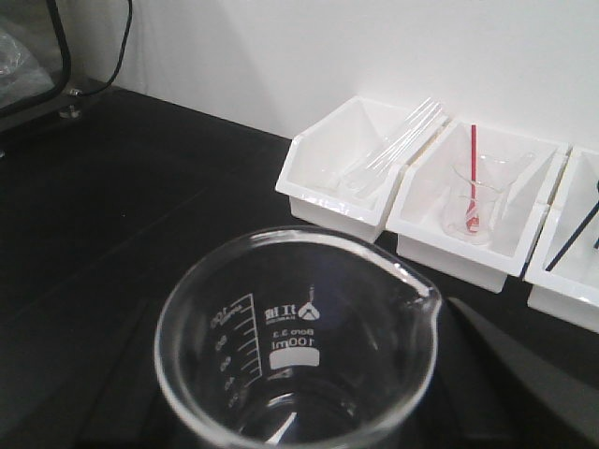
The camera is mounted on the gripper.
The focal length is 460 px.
1. So how far away from us is the spot at pixel 398,194 in this picture? (Unit: inches) Roughly is fine. Just the number.
22
2. Need depth of the spot at pixel 203,176 from the camera. (Unit: inches) Roughly is fine. Just the number.
30
3. Can you estimate how far the spot at pixel 373,369 is from the spot at pixel 203,176? (Unit: inches) Roughly is fine. Just the number.
27
4. Compute the depth of the spot at pixel 25,281 in camera coordinates. (Unit: inches) Roughly is fine. Just the number.
22
